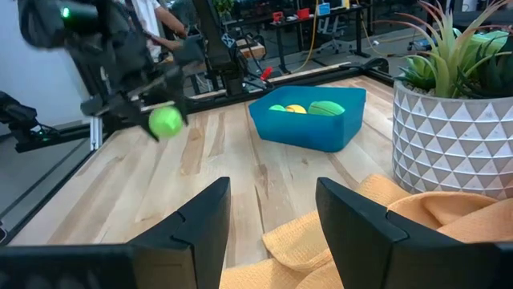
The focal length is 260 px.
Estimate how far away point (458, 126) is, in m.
0.227
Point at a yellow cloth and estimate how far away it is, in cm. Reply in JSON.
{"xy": [470, 217], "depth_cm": 22.9}
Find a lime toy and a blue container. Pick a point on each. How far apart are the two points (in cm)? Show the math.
Lime toy: at (166, 124), depth ≈ 37.6 cm
Blue container: at (321, 132), depth ≈ 40.6 cm
Difference in the image plane ≈ 23.2 cm
Depth difference = 40.6 - 37.6 = 3.0 cm
Straight-line distance = √(difference in the image plane² + depth difference²) = √(23.2² + 3.0²) = 23.4 cm
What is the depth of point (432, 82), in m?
0.266
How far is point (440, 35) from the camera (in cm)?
23.3
